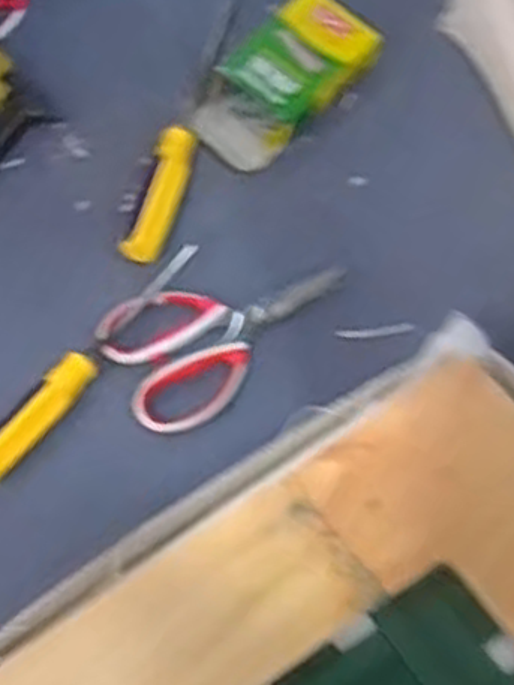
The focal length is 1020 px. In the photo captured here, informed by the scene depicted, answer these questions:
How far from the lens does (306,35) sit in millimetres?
872

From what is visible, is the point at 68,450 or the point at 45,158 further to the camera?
the point at 45,158

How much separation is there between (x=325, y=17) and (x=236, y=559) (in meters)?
0.483

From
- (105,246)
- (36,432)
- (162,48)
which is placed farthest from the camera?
(162,48)

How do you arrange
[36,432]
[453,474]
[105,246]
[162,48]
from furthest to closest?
[162,48]
[105,246]
[36,432]
[453,474]

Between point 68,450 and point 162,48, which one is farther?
point 162,48

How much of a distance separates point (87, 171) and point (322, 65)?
21.5 centimetres

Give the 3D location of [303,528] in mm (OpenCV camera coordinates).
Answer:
(30, 119, 644)

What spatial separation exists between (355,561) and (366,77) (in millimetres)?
448

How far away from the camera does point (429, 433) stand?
667 mm

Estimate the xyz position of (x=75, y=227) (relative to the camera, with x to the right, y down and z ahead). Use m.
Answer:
(-0.144, -0.091, 0.808)

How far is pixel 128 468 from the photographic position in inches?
29.35

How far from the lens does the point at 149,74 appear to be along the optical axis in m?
0.889

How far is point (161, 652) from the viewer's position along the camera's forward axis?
606 mm

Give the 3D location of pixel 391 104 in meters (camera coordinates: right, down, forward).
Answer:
(0.112, -0.199, 0.885)

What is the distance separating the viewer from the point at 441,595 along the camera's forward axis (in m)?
0.645

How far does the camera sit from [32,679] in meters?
0.597

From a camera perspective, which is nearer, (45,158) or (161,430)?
(161,430)

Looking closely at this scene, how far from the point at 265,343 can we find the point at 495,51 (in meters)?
0.314

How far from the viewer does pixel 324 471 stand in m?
0.659

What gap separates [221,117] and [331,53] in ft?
0.355

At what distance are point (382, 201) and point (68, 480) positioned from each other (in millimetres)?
336

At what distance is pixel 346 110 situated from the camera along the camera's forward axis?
2.897 ft
